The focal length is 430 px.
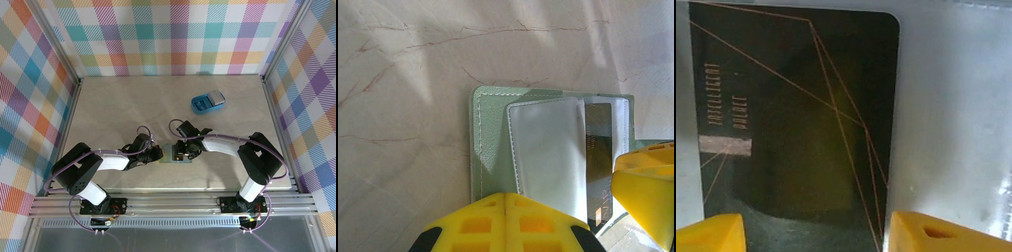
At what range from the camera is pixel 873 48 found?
87 mm

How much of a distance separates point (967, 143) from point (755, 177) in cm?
4.9

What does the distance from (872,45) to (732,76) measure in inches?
1.30

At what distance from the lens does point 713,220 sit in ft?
0.286

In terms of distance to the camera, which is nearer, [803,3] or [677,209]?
[803,3]

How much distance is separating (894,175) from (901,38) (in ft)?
0.097

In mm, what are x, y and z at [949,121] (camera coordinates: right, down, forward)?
(21, -1, 89)

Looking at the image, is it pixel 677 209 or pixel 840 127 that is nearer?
pixel 840 127

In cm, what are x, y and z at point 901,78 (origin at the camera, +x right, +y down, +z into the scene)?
(1.1, -1.0, 8.8)

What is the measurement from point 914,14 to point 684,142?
0.064m

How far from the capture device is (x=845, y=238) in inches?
4.12

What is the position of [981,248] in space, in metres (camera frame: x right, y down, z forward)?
(0.023, 0.020, 0.078)

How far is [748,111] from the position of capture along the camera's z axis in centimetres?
9.9

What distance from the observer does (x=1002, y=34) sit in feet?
0.270

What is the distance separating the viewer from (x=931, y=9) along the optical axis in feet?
0.272

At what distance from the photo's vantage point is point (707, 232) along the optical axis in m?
0.082

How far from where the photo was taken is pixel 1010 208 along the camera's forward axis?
94mm

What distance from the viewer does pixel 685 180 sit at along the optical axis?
111 millimetres

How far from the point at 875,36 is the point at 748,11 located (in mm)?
29
